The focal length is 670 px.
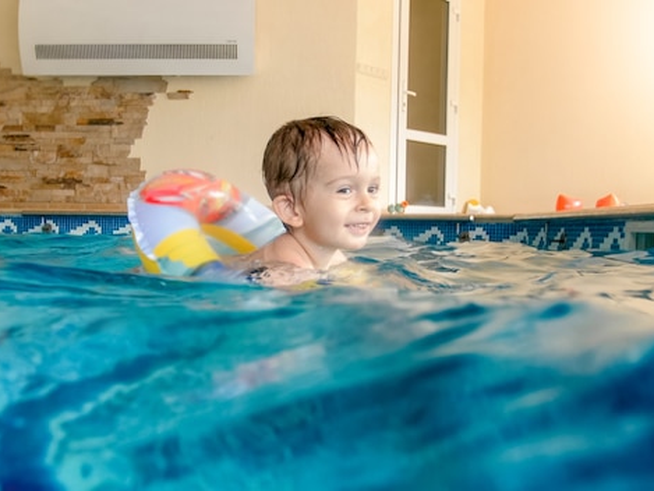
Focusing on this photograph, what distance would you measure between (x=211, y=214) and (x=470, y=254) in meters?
1.81

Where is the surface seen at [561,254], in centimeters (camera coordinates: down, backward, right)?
(5, -348, 119)

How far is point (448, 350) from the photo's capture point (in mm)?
814

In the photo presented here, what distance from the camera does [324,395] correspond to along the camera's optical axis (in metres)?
0.75

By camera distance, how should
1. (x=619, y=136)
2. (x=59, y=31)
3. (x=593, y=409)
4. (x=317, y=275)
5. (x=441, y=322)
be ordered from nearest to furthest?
(x=593, y=409) → (x=441, y=322) → (x=317, y=275) → (x=59, y=31) → (x=619, y=136)

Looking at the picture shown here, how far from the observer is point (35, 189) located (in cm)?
675

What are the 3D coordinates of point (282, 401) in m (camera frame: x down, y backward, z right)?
(0.17, -0.75, -0.05)

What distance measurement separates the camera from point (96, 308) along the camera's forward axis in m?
1.12

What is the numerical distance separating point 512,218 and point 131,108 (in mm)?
3891

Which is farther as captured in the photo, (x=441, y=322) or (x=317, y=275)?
(x=317, y=275)

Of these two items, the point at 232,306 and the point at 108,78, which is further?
the point at 108,78

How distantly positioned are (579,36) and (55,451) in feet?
26.8

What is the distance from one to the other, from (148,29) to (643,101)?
5175 mm

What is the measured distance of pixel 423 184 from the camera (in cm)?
770

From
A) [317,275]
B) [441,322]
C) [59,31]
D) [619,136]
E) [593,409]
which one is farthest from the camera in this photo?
[619,136]

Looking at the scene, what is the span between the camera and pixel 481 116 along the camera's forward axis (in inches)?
331

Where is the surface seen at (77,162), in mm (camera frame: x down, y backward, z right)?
(-840, -6721, -2527)

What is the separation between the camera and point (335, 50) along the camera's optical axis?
657 centimetres

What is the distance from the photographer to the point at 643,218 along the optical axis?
3.34m

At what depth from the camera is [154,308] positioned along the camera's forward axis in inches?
45.1

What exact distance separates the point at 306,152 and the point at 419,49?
595 cm

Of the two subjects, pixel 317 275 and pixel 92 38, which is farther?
pixel 92 38

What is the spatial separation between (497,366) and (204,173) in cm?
186
